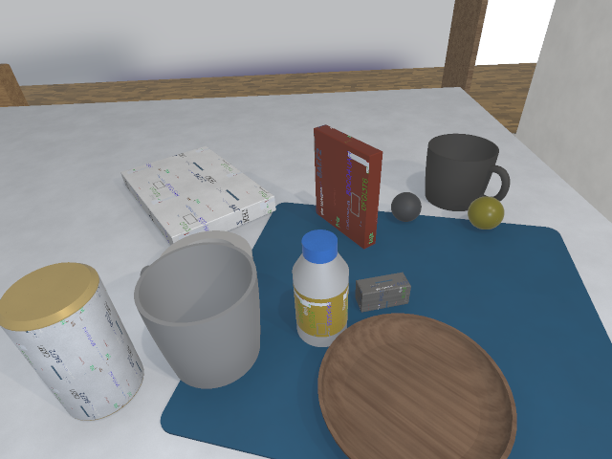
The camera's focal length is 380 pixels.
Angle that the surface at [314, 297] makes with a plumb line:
0°
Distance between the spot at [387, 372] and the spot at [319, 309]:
8.2 cm
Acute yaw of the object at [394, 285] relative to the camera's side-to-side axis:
11°
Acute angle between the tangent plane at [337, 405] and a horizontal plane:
23°
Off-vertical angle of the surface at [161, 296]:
4°
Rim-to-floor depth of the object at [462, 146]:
7.8 cm
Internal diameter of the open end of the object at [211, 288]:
9.1 cm
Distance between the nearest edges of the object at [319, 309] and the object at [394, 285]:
1.9 cm
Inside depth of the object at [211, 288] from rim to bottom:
8.8 cm
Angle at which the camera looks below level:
36°
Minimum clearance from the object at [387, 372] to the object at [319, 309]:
0.5 cm
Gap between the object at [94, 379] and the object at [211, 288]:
1.7 cm
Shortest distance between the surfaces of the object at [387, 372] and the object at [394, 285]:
2.3 cm
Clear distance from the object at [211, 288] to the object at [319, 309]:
3.1 cm
